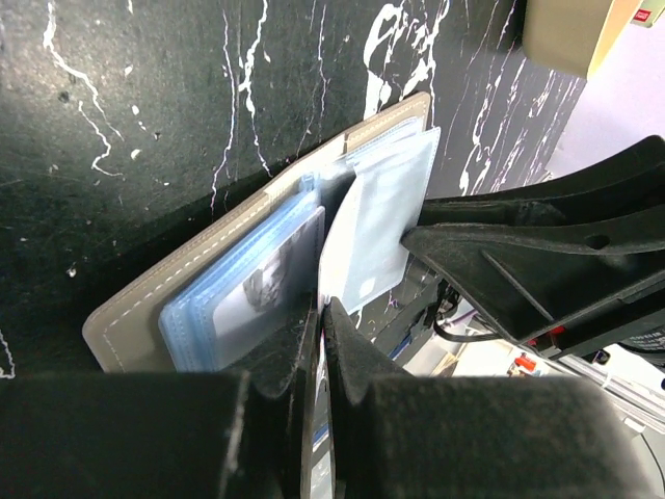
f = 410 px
Okay, the whitish credit card @ (337, 244) versus the point at (530, 316): which one's closer to the camera?
The whitish credit card @ (337, 244).
Okay, the point at (540, 199) versus the point at (234, 348): which one's closer to the camera?
The point at (234, 348).
Okay, the point at (628, 304) versus the point at (602, 56): which one's closer to the camera?
The point at (628, 304).
Okay, the point at (563, 216) versus the point at (628, 235): which one's closer to the camera?
The point at (628, 235).
I'm wondering how far the whitish credit card @ (337, 244) is from the point at (540, 199).
11.3 cm.
Find the real distance, not the image one, between the point at (530, 316) and the point at (234, 348).
15.0 cm.
